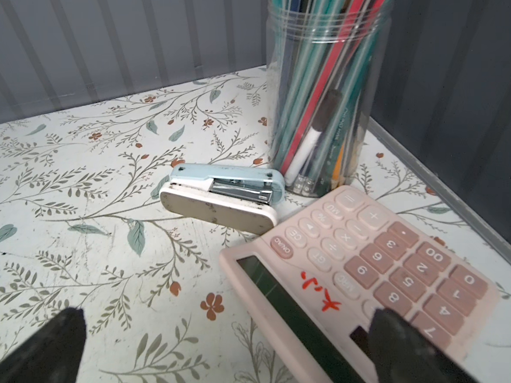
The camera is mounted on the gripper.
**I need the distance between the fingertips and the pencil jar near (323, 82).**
About 0.161 meters straight-line.

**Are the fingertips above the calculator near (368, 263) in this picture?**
No.

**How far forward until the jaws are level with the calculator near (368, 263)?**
0.083 meters or so.

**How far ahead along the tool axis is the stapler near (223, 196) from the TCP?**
It's 0.144 meters.

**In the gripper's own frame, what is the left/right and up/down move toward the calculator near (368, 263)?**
Move the gripper 0.096 meters right and 0.062 meters down.

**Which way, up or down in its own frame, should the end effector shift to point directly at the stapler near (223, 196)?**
In the end effector's frame, the vertical direction toward the stapler near (223, 196) is down.

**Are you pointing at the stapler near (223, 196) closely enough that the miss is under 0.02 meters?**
No

